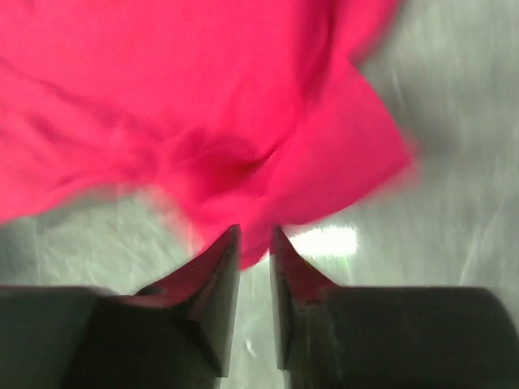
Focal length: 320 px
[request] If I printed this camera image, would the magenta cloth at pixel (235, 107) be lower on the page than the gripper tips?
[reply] no
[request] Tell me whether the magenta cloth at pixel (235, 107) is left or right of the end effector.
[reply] left
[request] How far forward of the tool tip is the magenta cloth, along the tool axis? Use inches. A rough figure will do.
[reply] 6 in
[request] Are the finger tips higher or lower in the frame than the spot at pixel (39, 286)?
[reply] higher
